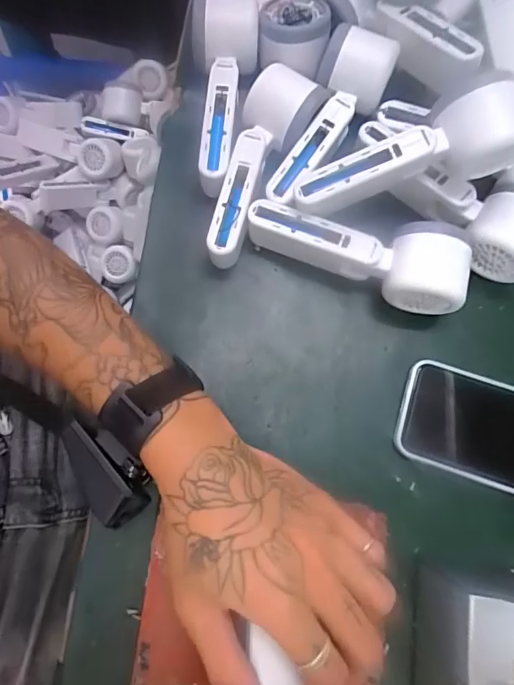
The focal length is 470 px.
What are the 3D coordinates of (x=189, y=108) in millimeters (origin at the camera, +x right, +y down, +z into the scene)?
(-60, -208, 403)

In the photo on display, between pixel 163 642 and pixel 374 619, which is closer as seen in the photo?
pixel 374 619

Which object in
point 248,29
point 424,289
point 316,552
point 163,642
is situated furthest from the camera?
point 248,29

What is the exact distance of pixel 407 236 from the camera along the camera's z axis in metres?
0.344

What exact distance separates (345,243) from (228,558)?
0.219 meters

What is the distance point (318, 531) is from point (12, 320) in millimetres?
227

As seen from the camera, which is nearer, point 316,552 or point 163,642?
point 316,552

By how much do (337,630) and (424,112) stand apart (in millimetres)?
356

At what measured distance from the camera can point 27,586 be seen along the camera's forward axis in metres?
0.427

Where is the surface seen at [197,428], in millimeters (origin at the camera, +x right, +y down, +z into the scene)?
(-36, 51, 287)

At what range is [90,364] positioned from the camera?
0.292 m

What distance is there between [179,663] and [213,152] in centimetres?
34.2

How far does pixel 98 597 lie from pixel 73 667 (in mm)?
41

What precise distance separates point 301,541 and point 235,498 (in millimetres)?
41

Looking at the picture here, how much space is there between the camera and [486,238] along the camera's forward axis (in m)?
0.345

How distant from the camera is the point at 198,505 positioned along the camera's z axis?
264mm

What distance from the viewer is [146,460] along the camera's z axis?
0.280m

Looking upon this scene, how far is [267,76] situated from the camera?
35.4 cm

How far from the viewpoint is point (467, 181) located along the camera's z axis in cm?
35.0

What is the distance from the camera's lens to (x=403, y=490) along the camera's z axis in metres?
0.353

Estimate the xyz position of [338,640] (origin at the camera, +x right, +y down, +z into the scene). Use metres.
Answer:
(0.040, 0.149, 0.252)

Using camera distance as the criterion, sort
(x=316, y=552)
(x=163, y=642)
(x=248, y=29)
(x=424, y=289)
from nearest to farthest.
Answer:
(x=316, y=552), (x=163, y=642), (x=424, y=289), (x=248, y=29)

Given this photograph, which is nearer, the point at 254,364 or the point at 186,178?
the point at 254,364
